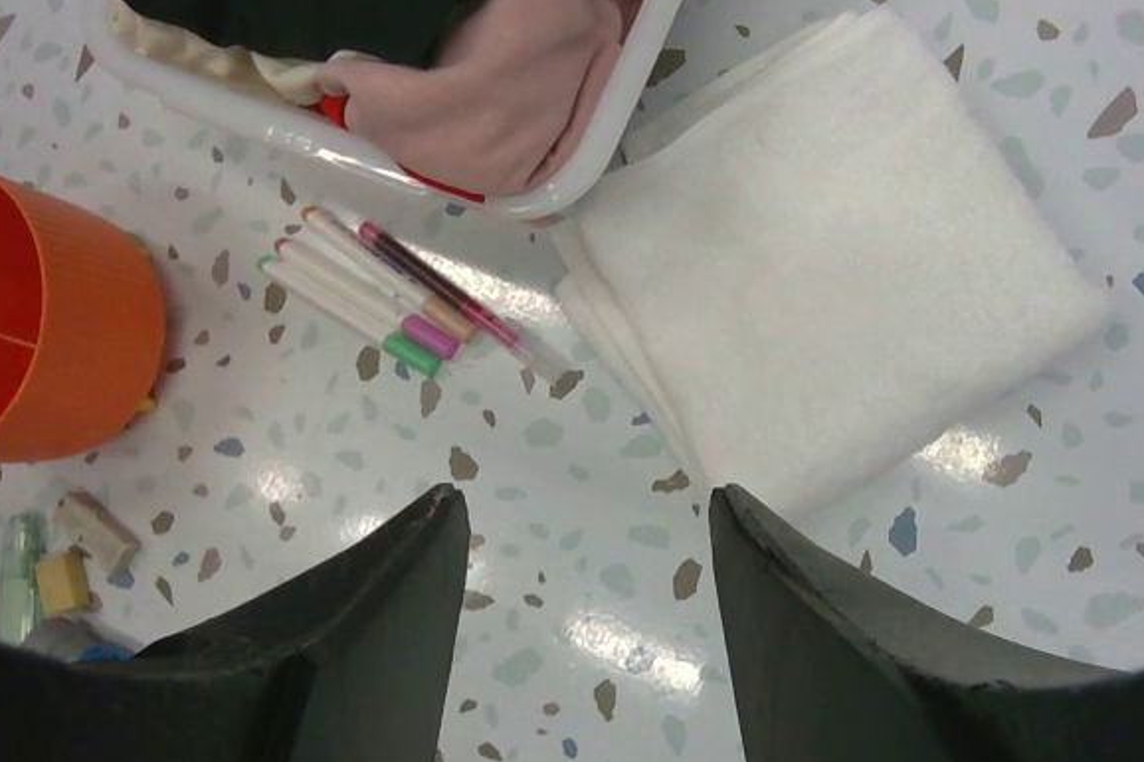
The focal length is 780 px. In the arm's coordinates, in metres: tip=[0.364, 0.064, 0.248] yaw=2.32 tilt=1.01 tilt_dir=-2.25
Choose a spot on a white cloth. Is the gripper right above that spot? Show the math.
White cloth: at (822, 272)
Spot straight below the gripper: (701, 497)
Error right in the picture ≈ 0.058 m
Error up in the picture ≈ 0.098 m
Picture right, in the arm's axes = (cos(yaw), sin(yaw)) = (cos(2.32), sin(2.32)) = (-0.681, 0.732)
Picture up, in the arm's axes = (-sin(yaw), cos(yaw)) = (-0.732, -0.681)
Move = error right × picture right + error up × picture up = 0.058 × (-0.681, 0.732) + 0.098 × (-0.732, -0.681) = (-0.111, -0.024) m
Target = tip + move = (0.364, 0.064) + (-0.111, -0.024) = (0.253, 0.040) m
Length of the move = √((-0.111)² + (-0.024)²) = 0.114 m
Lined up (within 0.02 m)? 0.114 ≥ 0.02, so no
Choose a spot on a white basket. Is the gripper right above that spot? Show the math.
White basket: at (289, 129)
Spot straight below the gripper: (701, 497)
Error right in the picture ≈ -0.157 m
Error up in the picture ≈ 0.153 m
Picture right, in the arm's axes = (cos(yaw), sin(yaw)) = (cos(2.32), sin(2.32)) = (-0.681, 0.732)
Picture up, in the arm's axes = (-sin(yaw), cos(yaw)) = (-0.732, -0.681)
Move = error right × picture right + error up × picture up = -0.157 × (-0.681, 0.732) + 0.153 × (-0.732, -0.681) = (-0.005, -0.219) m
Target = tip + move = (0.364, 0.064) + (-0.005, -0.219) = (0.359, -0.155) m
Length of the move = √((-0.005)² + (-0.219)²) = 0.219 m
Lined up (within 0.02 m)? 0.219 ≥ 0.02, so no
